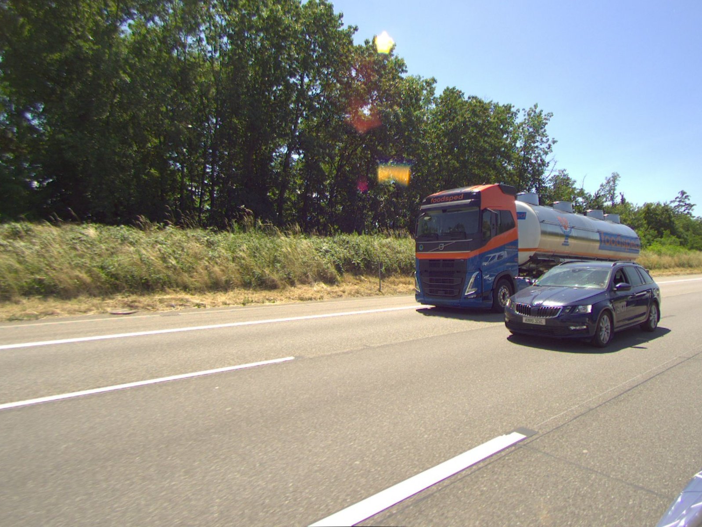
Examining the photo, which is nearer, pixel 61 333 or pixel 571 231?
pixel 61 333

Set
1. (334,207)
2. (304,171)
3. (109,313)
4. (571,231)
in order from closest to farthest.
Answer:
1. (109,313)
2. (571,231)
3. (304,171)
4. (334,207)

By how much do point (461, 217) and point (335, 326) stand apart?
23.7 feet

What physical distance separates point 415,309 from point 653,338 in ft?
20.1

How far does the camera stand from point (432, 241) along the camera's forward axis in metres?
13.2

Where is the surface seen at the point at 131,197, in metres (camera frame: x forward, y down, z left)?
(20.53, -2.96, 10.25)

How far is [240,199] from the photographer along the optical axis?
2615 cm

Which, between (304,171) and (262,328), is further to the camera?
(304,171)

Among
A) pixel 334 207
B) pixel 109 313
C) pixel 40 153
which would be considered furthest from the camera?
pixel 334 207

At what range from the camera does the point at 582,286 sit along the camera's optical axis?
8.04 m

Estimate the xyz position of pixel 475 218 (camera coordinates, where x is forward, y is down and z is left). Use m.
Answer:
(14.48, -1.43, -4.17)

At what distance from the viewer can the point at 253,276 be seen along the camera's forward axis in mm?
16049

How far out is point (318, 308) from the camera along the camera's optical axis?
43.9ft

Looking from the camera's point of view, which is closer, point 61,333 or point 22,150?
point 61,333

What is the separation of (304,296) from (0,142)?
21.8m

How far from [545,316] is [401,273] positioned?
13714 millimetres

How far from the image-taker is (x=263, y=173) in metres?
29.7

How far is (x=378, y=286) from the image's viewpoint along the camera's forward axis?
18.9 metres

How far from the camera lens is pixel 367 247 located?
2091 centimetres

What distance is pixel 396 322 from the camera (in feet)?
33.7

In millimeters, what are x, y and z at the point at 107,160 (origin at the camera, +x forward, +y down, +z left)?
(20171, -4522, 11145)

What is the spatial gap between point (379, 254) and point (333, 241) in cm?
228

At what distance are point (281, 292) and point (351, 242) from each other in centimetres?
609
